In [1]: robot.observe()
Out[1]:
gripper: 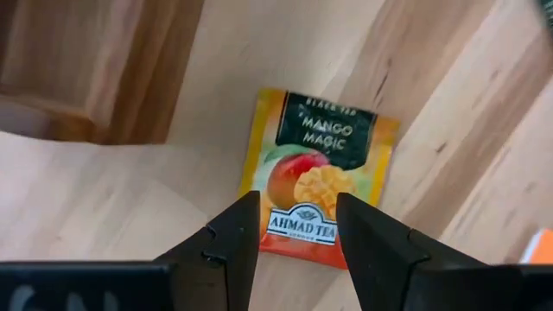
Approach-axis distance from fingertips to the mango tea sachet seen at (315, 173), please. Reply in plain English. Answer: About 2.2 centimeters, forward only.
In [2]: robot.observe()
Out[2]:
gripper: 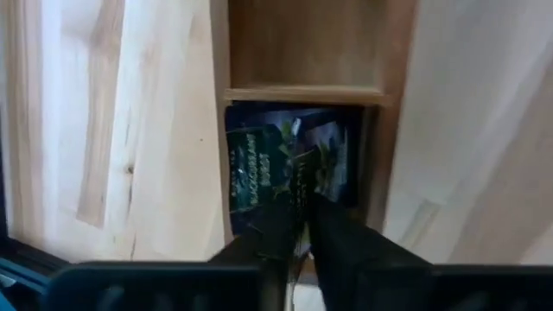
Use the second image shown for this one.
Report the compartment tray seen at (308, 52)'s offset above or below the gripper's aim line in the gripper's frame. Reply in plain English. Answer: Offset is 5.7 centimeters up.
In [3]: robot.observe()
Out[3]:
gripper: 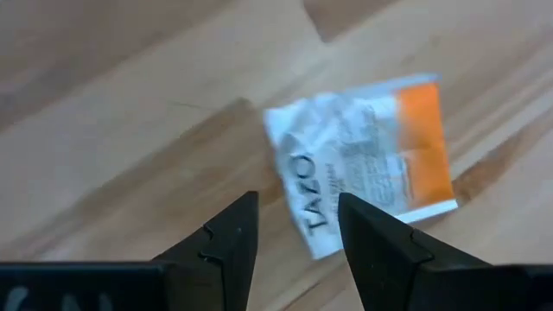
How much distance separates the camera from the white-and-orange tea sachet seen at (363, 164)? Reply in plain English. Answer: 12.5 centimeters.
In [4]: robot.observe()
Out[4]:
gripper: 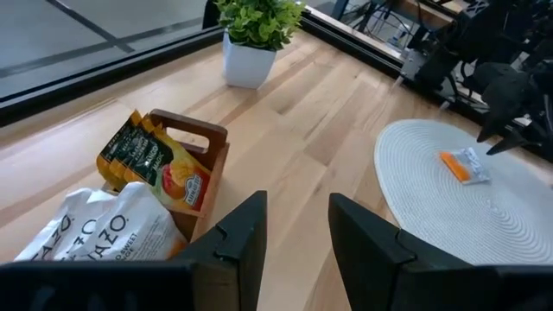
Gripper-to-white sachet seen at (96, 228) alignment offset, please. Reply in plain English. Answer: Translate 11.4 centimeters left and 3.7 centimeters down.
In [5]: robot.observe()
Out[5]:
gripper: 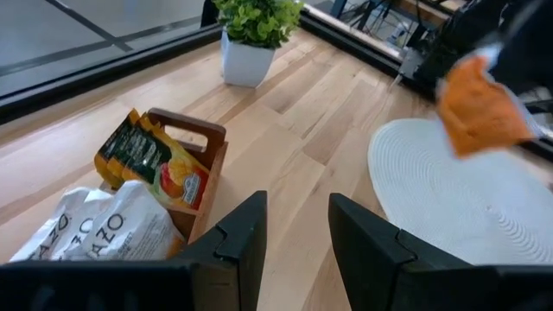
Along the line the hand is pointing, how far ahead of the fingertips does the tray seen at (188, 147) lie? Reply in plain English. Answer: Around 15.8 centimeters forward.
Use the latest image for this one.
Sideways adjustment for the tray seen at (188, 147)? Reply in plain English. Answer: Should be 9.7 centimeters left.
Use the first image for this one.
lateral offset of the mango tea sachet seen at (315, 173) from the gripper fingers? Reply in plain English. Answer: Probably 0.7 centimeters right.
